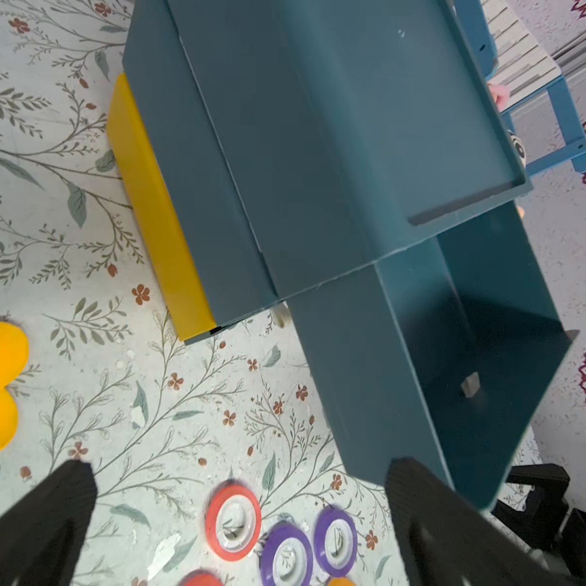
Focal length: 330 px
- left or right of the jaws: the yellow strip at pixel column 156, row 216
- left
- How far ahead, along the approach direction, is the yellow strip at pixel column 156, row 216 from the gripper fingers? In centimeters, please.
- about 19.7 centimeters
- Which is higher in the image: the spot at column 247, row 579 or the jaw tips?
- the jaw tips
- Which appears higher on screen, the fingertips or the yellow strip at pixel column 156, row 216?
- the yellow strip at pixel column 156, row 216
